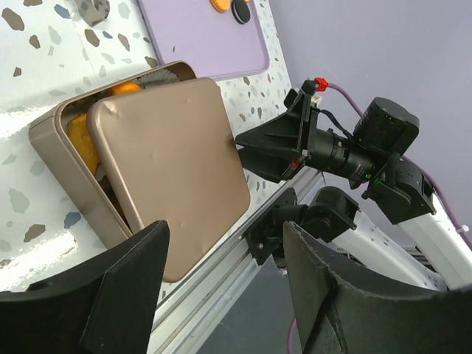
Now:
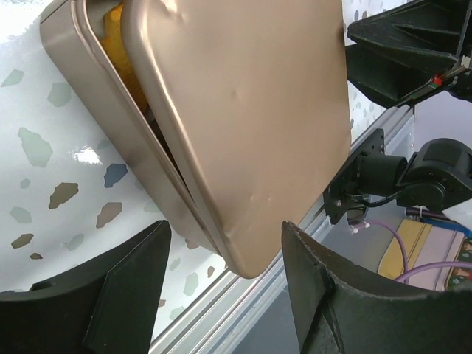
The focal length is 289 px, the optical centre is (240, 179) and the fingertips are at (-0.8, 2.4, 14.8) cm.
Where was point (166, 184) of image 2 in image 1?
[111, 224]
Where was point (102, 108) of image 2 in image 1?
[65, 173]
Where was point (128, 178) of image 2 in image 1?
[81, 222]
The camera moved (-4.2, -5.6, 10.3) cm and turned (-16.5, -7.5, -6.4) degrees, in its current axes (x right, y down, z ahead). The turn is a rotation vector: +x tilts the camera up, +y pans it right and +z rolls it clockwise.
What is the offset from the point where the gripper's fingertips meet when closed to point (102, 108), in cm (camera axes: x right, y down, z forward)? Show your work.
Match in image 1: (65, 173)
Lens distortion: small
With the camera's turn undone = (65, 173) rotated by (16.5, 7.5, 6.4) degrees = (111, 73)
Disparity in y = 73 − 108 = -35 px
Pixels from centre = 73 − 179 = -106 px
Depth = (focal length × move down − pixels from centre × move ahead) ÷ disparity = (289 × (-5.6) − (-106) × 10.3) ÷ (-35) = (-1618.4 − (-1091.8)) ÷ (-35) = -526.6 ÷ (-35) = 15.0 cm
Right of the camera = (x − centre x) × depth ÷ focal length = (102 − 240) × 15.0 ÷ 289 = -7.2 cm
Down from the camera = (y − centre y) × depth ÷ focal length = (108 − 179) × 15.0 ÷ 289 = -3.7 cm
From the fingertips = (right, down, depth) − fingertips = (-7.2, -3.7, 15.0) − (-0.8, 2.4, 14.8) = (-6.4, -6.1, 0.2) cm
Between the fingers? no
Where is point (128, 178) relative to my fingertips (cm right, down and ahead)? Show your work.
Match in image 1: (81, 222)
Lens distortion: small
With the camera's turn undone = (81, 222) rotated by (16.5, 7.5, 6.4) degrees = (127, 123)
Disparity in y = 123 − 178 = -55 px
Pixels from centre = 123 − 179 = -56 px
Depth = (focal length × move down − pixels from centre × move ahead) ÷ disparity = (289 × (-5.6) − (-56) × 10.3) ÷ (-55) = (-1618.4 − (-576.8)) ÷ (-55) = -1041.6 ÷ (-55) = 18.9 cm
Right of the camera = (x − centre x) × depth ÷ focal length = (128 − 240) × 18.9 ÷ 289 = -7.3 cm
Down from the camera = (y − centre y) × depth ÷ focal length = (178 − 179) × 18.9 ÷ 289 = -0.1 cm
From the fingertips = (right, down, depth) − fingertips = (-7.3, -0.1, 18.9) − (-0.8, 2.4, 14.8) = (-6.5, -2.5, 4.1) cm
Between the fingers? no
